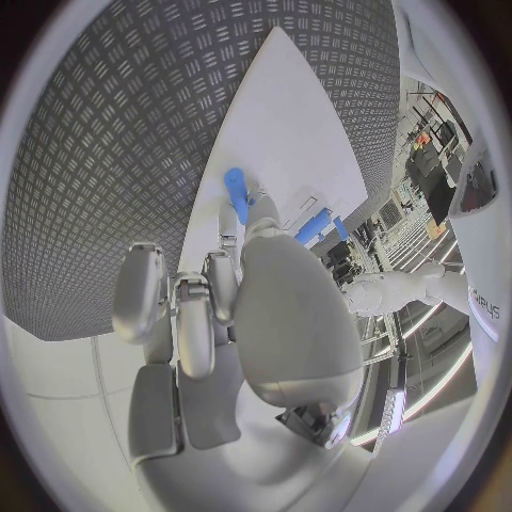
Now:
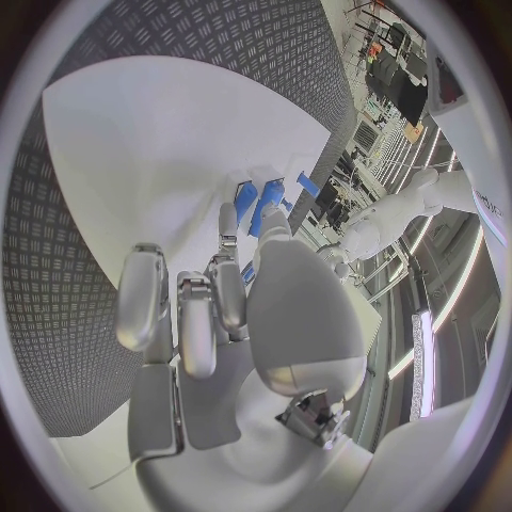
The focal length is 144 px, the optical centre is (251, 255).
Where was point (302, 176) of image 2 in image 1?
[338, 219]
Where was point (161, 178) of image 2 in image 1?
[281, 154]
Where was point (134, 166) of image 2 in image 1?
[277, 132]
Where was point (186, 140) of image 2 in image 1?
[305, 143]
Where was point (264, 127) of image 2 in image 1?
[337, 167]
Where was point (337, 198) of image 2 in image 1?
[348, 258]
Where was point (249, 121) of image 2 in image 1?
[333, 157]
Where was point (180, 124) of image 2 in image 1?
[309, 131]
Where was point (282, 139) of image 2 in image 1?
[341, 181]
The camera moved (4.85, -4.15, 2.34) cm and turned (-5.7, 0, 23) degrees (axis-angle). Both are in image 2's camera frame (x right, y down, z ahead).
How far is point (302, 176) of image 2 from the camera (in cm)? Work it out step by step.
In image 1: (338, 219)
Lens distortion: too large to triangulate
Depth ≈ 23.1 cm
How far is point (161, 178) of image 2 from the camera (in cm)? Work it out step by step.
In image 1: (281, 154)
Lens distortion: too large to triangulate
Depth ≈ 7.2 cm
